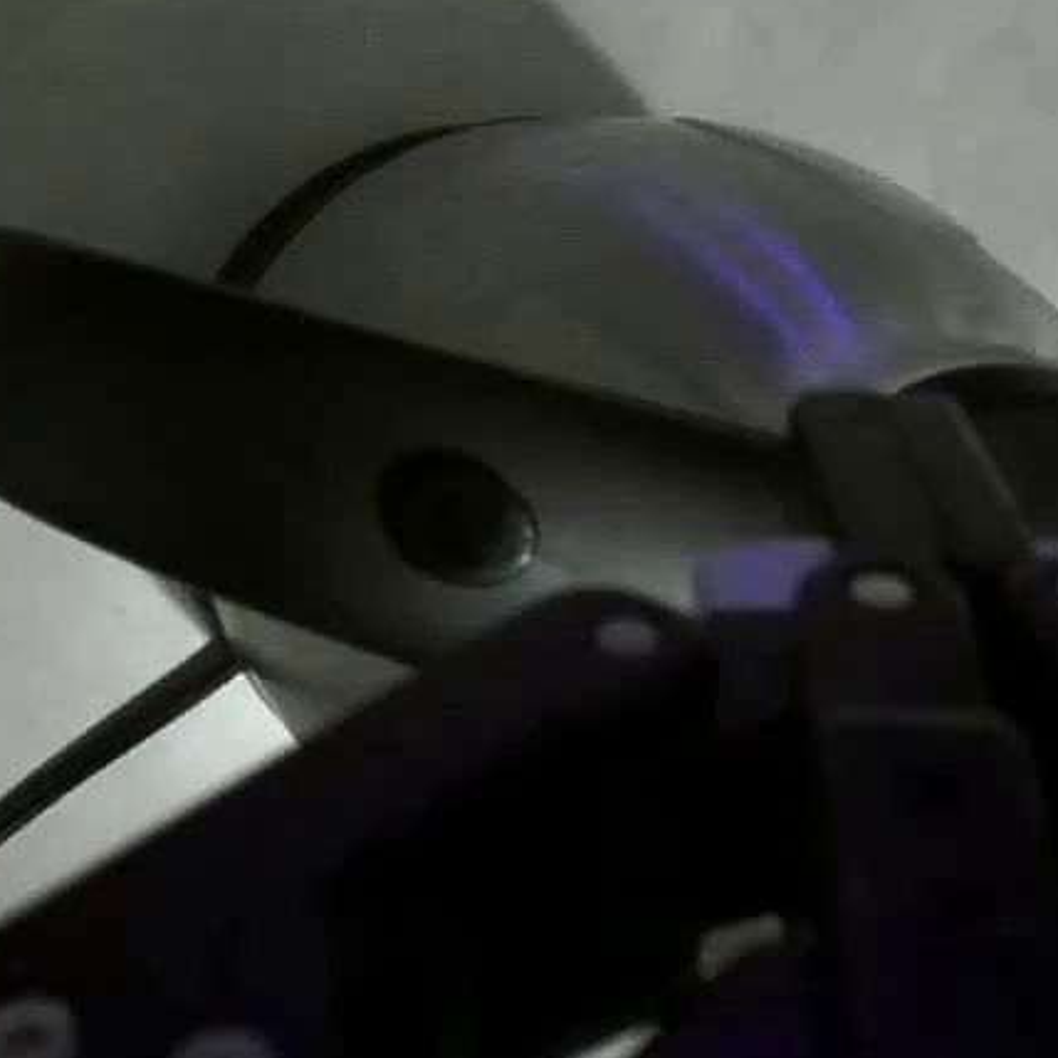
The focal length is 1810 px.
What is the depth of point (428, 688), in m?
0.115
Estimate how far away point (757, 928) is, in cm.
12.6
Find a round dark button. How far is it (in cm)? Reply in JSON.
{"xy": [461, 520], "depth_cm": 21.2}
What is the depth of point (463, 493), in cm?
21.3
